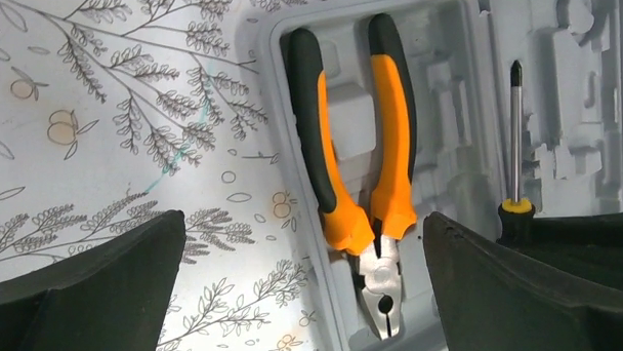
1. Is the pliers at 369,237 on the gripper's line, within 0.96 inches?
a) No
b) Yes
a
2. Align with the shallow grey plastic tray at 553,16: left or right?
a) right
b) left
a
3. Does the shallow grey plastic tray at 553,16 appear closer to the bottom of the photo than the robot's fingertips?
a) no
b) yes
a
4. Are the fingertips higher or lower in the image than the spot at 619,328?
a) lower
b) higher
b
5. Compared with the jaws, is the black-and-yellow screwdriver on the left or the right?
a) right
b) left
a
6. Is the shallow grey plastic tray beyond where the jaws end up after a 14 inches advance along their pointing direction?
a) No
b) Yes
a
